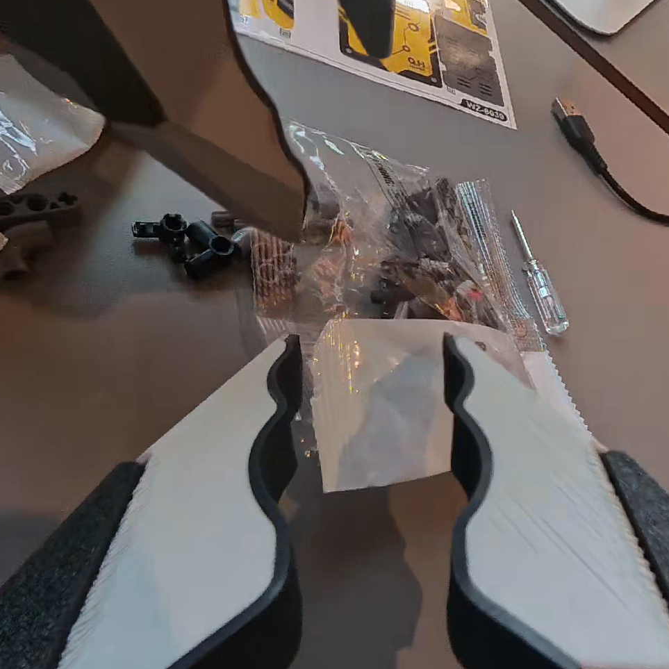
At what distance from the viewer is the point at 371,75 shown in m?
0.265

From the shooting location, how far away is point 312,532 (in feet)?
0.502

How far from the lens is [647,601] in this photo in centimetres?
6.4

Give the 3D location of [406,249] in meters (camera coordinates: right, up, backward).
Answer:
(0.027, 0.028, -0.205)

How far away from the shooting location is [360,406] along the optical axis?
0.149 meters

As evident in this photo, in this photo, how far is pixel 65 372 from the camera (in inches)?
6.07

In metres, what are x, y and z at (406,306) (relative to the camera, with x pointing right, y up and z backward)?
(0.025, 0.007, -0.187)

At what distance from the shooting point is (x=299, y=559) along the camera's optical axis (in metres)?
0.148

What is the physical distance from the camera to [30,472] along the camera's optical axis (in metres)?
0.139

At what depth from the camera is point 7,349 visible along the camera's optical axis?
15.3cm

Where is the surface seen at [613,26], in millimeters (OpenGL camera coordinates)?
(183, 195, -376)

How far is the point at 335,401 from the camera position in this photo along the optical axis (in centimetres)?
14.7
